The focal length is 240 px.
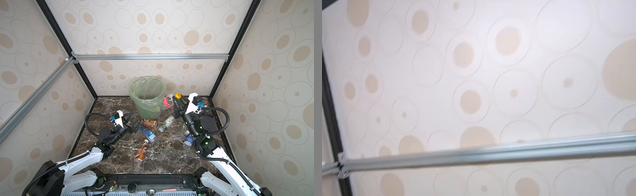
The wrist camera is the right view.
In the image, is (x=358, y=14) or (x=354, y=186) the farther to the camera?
(x=354, y=186)

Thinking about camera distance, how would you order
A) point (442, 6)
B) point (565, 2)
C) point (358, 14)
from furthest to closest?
point (358, 14) > point (442, 6) > point (565, 2)

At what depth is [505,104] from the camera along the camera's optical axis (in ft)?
1.942

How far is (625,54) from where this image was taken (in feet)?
1.673

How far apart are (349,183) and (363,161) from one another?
0.155 metres

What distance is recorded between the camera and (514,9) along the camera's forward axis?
577 millimetres

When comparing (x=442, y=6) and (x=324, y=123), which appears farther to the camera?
(x=324, y=123)

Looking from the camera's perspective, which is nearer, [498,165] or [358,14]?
[498,165]

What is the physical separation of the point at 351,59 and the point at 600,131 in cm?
74.5

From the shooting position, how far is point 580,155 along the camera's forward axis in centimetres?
54.1

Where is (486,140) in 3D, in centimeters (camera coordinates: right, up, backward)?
(1.6, -10.6, -61.2)

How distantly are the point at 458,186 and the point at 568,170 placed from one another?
28.8 cm

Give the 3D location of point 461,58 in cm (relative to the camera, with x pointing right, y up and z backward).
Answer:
(-5.0, 9.0, -62.7)

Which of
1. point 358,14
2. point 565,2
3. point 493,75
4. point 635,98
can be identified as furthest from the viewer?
point 358,14

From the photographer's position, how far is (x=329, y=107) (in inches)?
31.30

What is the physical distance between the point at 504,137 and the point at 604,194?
0.780 feet

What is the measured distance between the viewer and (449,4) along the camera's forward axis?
2.078 ft

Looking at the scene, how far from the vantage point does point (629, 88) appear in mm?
508

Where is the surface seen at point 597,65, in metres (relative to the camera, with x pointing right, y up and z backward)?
(0.226, 0.054, -0.526)

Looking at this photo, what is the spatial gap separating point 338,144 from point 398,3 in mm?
509

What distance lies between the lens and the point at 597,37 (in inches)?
20.68

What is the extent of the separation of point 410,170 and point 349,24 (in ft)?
1.614

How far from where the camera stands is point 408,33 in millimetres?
682
